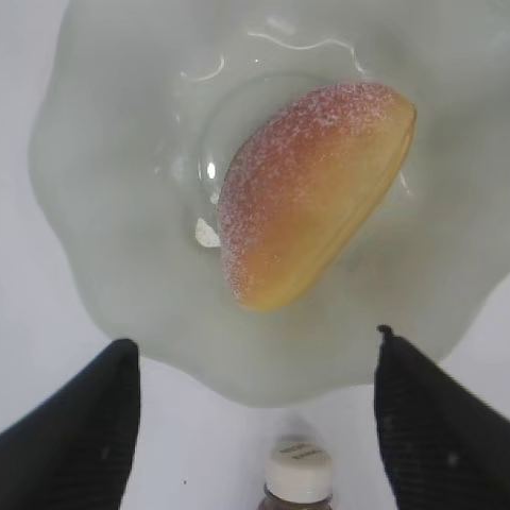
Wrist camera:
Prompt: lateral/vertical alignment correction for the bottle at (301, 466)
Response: Right 0.021 m; down 0.113 m

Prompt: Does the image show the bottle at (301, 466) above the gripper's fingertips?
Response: No

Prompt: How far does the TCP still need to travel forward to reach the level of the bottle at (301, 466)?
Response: Approx. 0.088 m

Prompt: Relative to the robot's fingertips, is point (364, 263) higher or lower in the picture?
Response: Higher

